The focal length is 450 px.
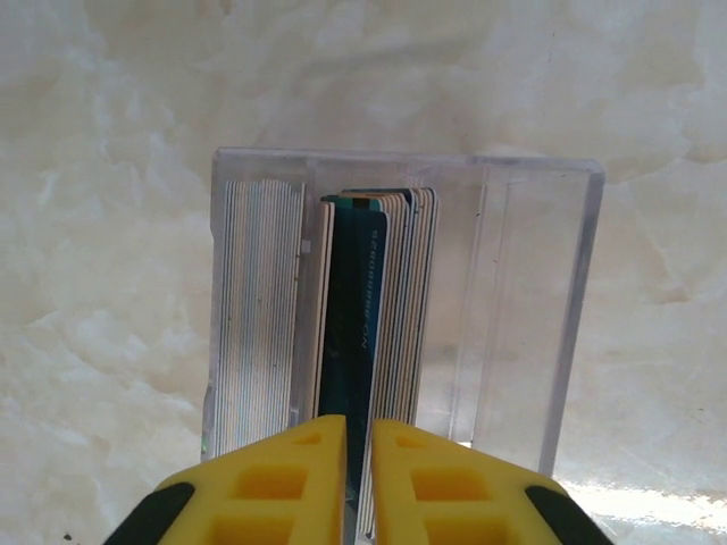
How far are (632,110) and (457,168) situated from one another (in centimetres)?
5.6

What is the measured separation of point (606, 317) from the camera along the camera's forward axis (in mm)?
149

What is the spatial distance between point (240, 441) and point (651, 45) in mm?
171

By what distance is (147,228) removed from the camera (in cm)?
19.3

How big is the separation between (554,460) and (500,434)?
0.067 ft

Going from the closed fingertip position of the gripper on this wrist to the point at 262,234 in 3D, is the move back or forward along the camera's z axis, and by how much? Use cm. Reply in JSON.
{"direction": "forward", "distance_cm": 2.3}

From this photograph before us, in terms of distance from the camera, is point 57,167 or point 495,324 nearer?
point 495,324

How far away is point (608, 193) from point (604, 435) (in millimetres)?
83

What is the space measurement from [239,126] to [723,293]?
0.582ft

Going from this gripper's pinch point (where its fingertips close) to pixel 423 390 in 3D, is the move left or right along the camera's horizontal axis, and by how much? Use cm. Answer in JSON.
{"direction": "right", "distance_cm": 2.5}

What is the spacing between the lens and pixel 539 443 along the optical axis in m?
0.160

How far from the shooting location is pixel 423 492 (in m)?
0.071

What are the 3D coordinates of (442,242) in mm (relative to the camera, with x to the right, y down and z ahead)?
(31, -12, 160)

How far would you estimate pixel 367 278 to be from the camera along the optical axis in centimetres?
10.1

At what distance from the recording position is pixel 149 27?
0.593 feet

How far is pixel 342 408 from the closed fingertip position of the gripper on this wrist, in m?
0.016

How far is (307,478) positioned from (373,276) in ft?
0.152

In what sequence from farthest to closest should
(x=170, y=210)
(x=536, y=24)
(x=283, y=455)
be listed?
(x=170, y=210) > (x=536, y=24) > (x=283, y=455)

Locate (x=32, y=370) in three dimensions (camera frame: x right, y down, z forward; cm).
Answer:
(-16.3, 4.7, 22.2)

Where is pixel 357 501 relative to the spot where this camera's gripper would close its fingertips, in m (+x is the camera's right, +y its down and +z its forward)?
(-0.001, 0.020, 0.014)

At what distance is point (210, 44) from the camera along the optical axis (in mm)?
174

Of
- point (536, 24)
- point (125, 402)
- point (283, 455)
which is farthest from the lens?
point (125, 402)

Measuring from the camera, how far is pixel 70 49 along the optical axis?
0.192m

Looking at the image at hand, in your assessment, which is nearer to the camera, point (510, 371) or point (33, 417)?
point (510, 371)

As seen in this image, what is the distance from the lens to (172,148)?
7.27 inches

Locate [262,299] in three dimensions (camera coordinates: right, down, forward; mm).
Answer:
(-25, 6, 119)
